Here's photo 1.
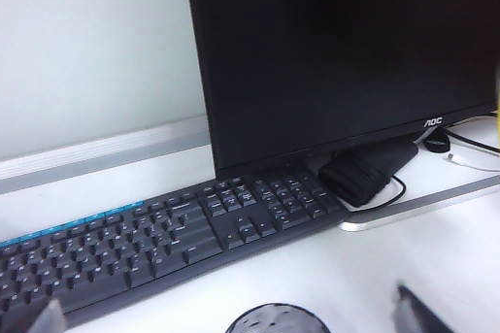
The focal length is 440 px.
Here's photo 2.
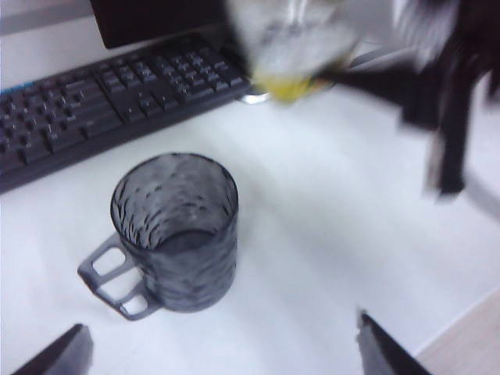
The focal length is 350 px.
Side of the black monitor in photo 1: right.
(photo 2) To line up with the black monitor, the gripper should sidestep left.
